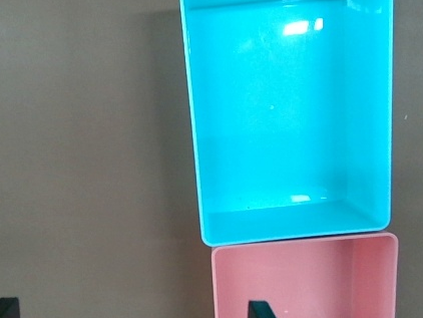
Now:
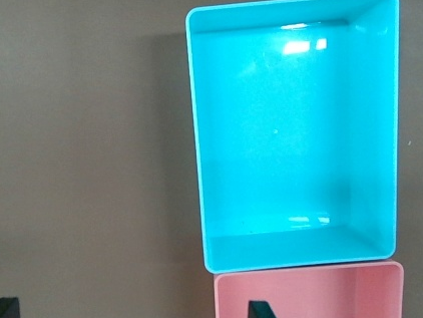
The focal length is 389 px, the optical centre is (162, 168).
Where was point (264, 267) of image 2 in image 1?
[260, 239]
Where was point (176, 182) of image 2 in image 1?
[174, 158]
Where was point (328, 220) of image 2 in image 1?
[324, 194]
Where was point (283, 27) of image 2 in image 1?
[278, 2]
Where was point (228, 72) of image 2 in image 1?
[223, 48]
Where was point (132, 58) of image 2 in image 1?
[128, 36]
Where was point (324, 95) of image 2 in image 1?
[319, 70]
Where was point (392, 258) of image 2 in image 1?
[387, 229]
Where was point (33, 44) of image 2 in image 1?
[29, 23]
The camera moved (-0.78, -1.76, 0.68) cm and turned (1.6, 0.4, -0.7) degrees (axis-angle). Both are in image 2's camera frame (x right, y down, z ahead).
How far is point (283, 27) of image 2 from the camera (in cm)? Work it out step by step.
Match in image 1: (278, 2)
Lens distortion: small
With the camera's turn undone = (278, 2) rotated by (-1.6, -0.4, 0.7) degrees = (276, 16)
Shift in y = 16 - 27 = -11 px
Pixels from centre = 16 - 168 = -152 px
Depth = (focal length × move down - pixels from centre × move ahead) / shift = (389 × (-1.76) - (-152) × 0.68) / (-11) = (-684.64 - (-103.36)) / (-11) = -581.28 / (-11) = 52.8 cm
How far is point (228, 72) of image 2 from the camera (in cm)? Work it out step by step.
Match in image 1: (223, 48)
Lens distortion: small
With the camera's turn undone = (223, 48) rotated by (-1.6, -0.4, 0.7) degrees = (221, 61)
Shift in y = 61 - 72 = -11 px
Pixels from centre = 61 - 168 = -107 px
Depth = (focal length × move down - pixels from centre × move ahead) / shift = (389 × (-1.76) - (-107) × 0.68) / (-11) = (-684.64 - (-72.76)) / (-11) = -611.88 / (-11) = 55.6 cm
